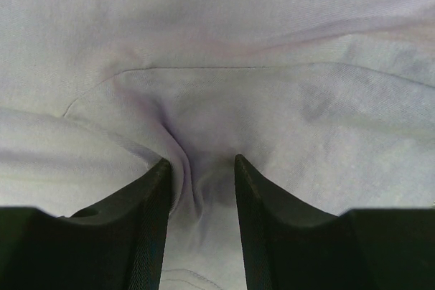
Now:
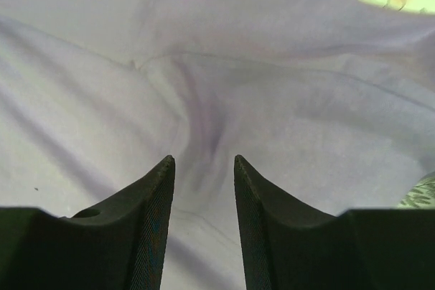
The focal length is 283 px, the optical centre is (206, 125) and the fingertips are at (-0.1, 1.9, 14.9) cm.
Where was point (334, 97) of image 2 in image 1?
[335, 96]
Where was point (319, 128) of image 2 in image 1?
[319, 136]
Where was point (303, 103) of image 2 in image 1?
[296, 108]
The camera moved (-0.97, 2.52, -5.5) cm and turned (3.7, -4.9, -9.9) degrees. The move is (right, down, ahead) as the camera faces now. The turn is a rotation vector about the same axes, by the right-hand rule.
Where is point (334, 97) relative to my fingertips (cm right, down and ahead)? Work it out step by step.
In image 1: (335, 96)
Lens distortion: small
Corrected for the turn = (335, 96) rotated by (-3.7, 4.9, 9.9) degrees = (367, 139)
Parallax in y = 139 − 97 = 42 px
Pixels from centre = 139 − 125 = 14 px
Depth = (focal length × move down − pixels from centre × move ahead) / parallax = (283 × 2.52 − 14 × (-5.5)) / 42 = (713.16 − (-77)) / 42 = 790.16 / 42 = 18.8 cm
Right of the camera = (x − centre x) × depth / focal length = (334 − 206) × 18.8 / 283 = 8.5 cm
Down from the camera = (y − centre y) × depth / focal length = (97 − 125) × 18.8 / 283 = -1.9 cm
Offset = (right, down, depth) − fingertips = (8.5, -1.9, 18.8) − (-0.1, 1.9, 14.9) = (8.6, -3.8, 3.9) cm
Between the fingers? no
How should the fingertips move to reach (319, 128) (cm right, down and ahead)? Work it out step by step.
In image 1: (319, 136)
Lens distortion: small
Corrected for the turn = (319, 136) rotated by (-3.7, 4.9, 9.9) degrees = (344, 177)
Parallax in y = 177 − 128 = 49 px
Pixels from centre = 177 − 125 = 52 px
Depth = (focal length × move down − pixels from centre × move ahead) / parallax = (283 × 2.52 − 52 × (-5.5)) / 49 = (713.16 − (-286)) / 49 = 999.16 / 49 = 20.4 cm
Right of the camera = (x − centre x) × depth / focal length = (319 − 206) × 20.4 / 283 = 8.1 cm
Down from the camera = (y − centre y) × depth / focal length = (128 − 125) × 20.4 / 283 = 0.2 cm
Offset = (right, down, depth) − fingertips = (8.1, 0.2, 20.4) − (-0.1, 1.9, 14.9) = (8.2, -1.7, 5.5) cm
Between the fingers? no
